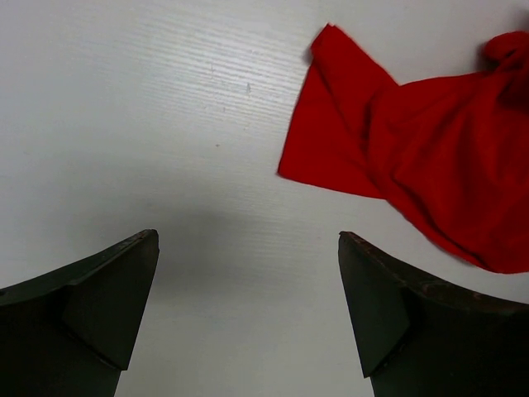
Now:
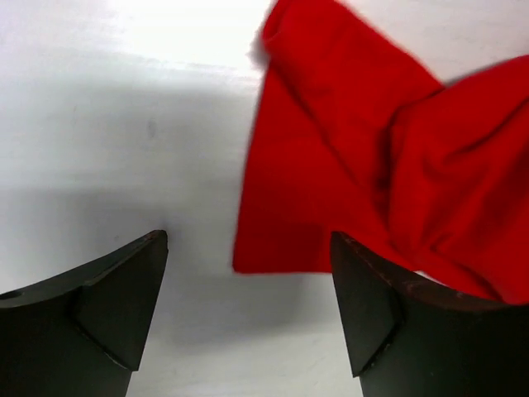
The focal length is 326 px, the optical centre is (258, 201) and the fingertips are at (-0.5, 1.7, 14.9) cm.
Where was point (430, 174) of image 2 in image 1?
[390, 129]
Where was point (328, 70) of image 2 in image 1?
[341, 68]
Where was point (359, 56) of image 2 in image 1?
[356, 64]
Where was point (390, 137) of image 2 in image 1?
[370, 108]
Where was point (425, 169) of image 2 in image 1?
[388, 126]
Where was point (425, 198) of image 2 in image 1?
[387, 143]
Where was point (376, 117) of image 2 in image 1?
[363, 96]
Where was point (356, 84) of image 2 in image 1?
[354, 78]
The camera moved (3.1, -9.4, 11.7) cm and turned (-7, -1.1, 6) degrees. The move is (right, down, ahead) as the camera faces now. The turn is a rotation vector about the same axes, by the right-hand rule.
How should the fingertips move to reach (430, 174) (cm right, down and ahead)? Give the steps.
In image 1: (390, 129)
Lens distortion: small
Without the rotation = (390, 129) rotated by (7, 1.1, -6) degrees = (392, 71)
Disparity in y = 71 - 174 = -103 px
Pixels from centre = 71 - 201 = -130 px
Depth = (focal length * move down - pixels from centre * move ahead) / disparity = (326 * (-9.4) - (-130) * 11.7) / (-103) = (-3064.4 - (-1521)) / (-103) = -1543.4 / (-103) = 15.0 cm
Right of the camera = (x - centre x) * depth / focal length = (430 - 258) * 15.0 / 326 = 7.9 cm
Down from the camera = (y - centre y) * depth / focal length = (174 - 201) * 15.0 / 326 = -1.2 cm
Offset = (right, down, depth) - fingertips = (7.9, -1.2, 15.0) - (-0.5, 1.7, 14.9) = (8.4, -2.9, 0.1) cm
Between the fingers? no
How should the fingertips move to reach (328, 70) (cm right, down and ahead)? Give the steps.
In image 1: (341, 68)
Lens distortion: small
Without the rotation = (341, 68) rotated by (7, 1.1, -6) degrees = (336, 9)
Disparity in y = 9 - 70 = -61 px
Pixels from centre = 9 - 201 = -192 px
Depth = (focal length * move down - pixels from centre * move ahead) / disparity = (326 * (-9.4) - (-192) * 11.7) / (-61) = (-3064.4 - (-2246.4)) / (-61) = -818 / (-61) = 13.4 cm
Right of the camera = (x - centre x) * depth / focal length = (328 - 258) * 13.4 / 326 = 2.9 cm
Down from the camera = (y - centre y) * depth / focal length = (70 - 201) * 13.4 / 326 = -5.4 cm
Offset = (right, down, depth) - fingertips = (2.9, -5.4, 13.4) - (-0.5, 1.7, 14.9) = (3.4, -7.1, -1.5) cm
Between the fingers? no
